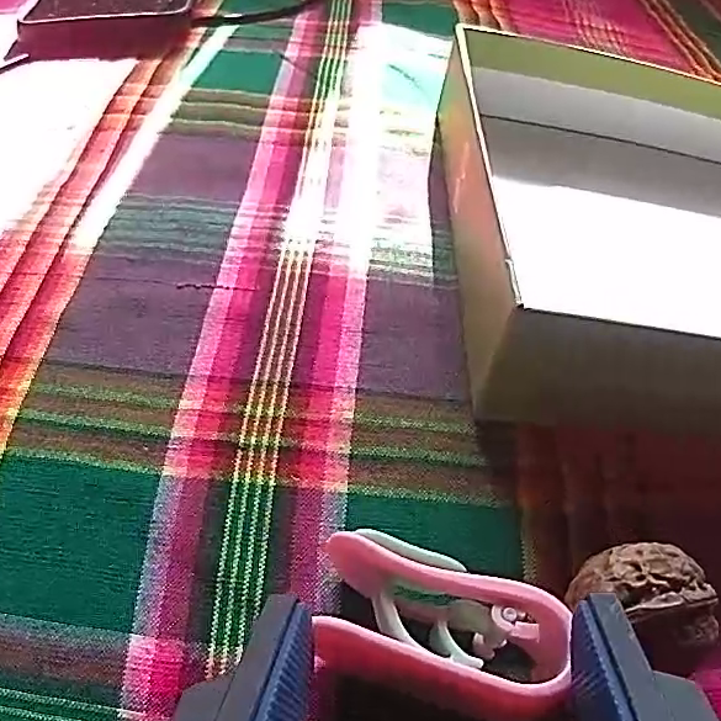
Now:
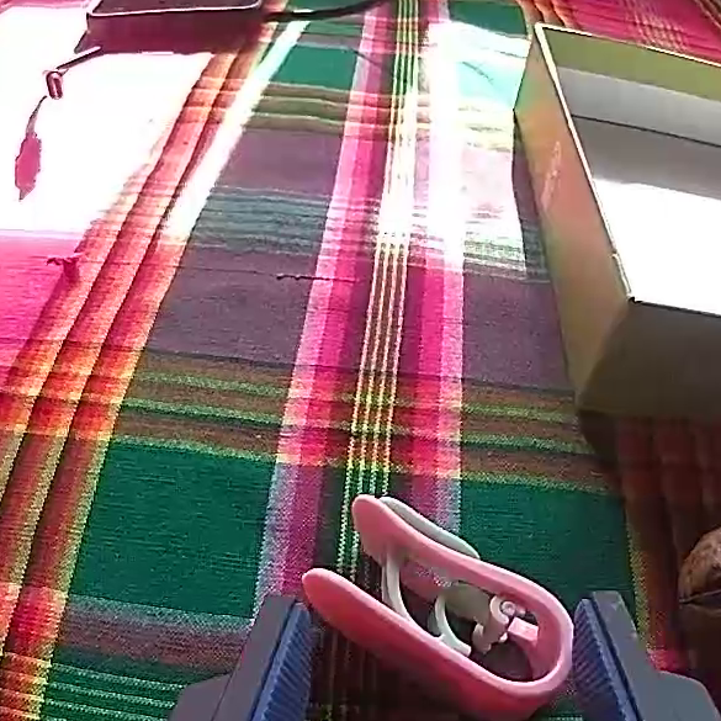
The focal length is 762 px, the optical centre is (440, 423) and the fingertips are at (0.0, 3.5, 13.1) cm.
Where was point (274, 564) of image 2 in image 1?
[155, 578]
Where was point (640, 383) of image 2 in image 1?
[538, 393]
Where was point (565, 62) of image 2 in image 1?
[485, 63]
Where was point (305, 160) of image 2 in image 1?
[218, 167]
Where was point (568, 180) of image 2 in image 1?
[474, 183]
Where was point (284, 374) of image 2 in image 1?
[176, 384]
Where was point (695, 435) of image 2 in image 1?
[601, 447]
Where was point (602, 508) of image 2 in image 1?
[495, 523]
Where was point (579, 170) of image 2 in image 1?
[483, 173]
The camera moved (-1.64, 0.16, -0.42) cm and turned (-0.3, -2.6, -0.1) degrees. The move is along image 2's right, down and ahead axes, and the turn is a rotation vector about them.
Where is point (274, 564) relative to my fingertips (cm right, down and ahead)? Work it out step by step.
In image 1: (155, 578)
Lens distortion: too large to triangulate
Estimated depth ~ 14.5 cm
Right of the camera ~ -3.3 cm
Down from the camera ~ 2.8 cm
From the fingertips = (right, down, depth) - fingertips = (-3.3, 2.8, 14.5) - (0.0, 3.5, 13.1) = (-3.3, -0.7, 1.4) cm
Would closing now pinch that exact spot? no
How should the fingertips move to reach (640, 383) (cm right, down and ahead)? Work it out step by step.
In image 1: (538, 393)
Lens distortion: small
Without the rotation = (538, 393) rotated by (0.3, 2.6, 0.1) degrees = (573, 389)
Shift in x = 573 - 640 = -67 px
Pixels from centre = 573 - 440 = 133 px
Depth = (focal length * move right - pixels from centre * move ahead) / shift = (762 * (-1.64) - 133 * (-0.42)) / (-67) = (-1249.68 - (-55.86)) / (-67) = -1193.82 / (-67) = 17.8 cm
Right of the camera = (x - centre x) * depth / focal length = (640 - 440) * 17.8 / 762 = 4.7 cm
Down from the camera = (y - centre y) * depth / focal length = (383 - 423) * 17.8 / 762 = -0.9 cm
From the fingertips = (right, down, depth) - fingertips = (4.7, -0.9, 17.8) - (0.0, 3.5, 13.1) = (4.7, -4.4, 4.7) cm
Would closing now pinch that exact spot? no
